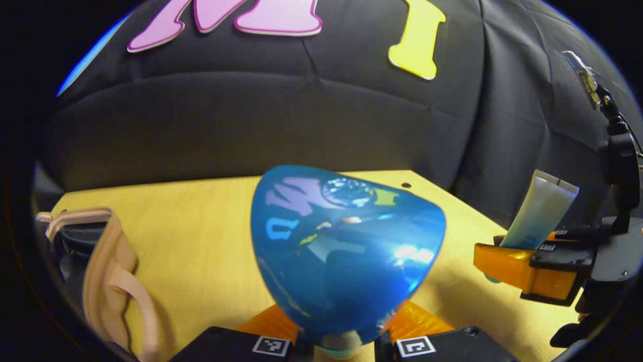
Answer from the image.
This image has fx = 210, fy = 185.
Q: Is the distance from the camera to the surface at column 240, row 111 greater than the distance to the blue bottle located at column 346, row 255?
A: yes
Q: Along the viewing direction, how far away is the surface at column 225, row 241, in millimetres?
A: 241 millimetres
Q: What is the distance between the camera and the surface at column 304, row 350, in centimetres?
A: 5.9 centimetres
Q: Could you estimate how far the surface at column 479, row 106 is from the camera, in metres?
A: 0.540 metres
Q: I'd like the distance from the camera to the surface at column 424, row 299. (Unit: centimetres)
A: 16.7 centimetres
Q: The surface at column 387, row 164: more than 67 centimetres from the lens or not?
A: no
